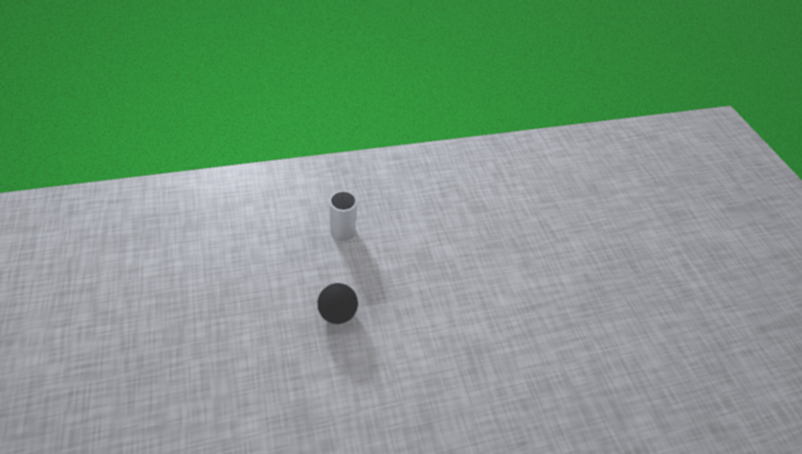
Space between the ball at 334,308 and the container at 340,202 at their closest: 3 inches
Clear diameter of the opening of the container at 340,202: 1 inch
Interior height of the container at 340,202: 2 inches
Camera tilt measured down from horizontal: 51°
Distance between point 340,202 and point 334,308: 6 inches
